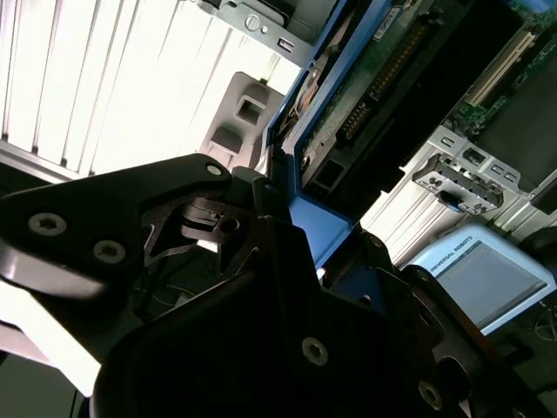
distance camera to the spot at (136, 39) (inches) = 15.6
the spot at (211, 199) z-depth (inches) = 4.2
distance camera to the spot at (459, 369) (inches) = 4.0
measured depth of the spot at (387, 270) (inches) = 4.5
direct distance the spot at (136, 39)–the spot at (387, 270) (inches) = 16.1
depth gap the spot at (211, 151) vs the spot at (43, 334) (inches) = 15.5
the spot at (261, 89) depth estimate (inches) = 16.5
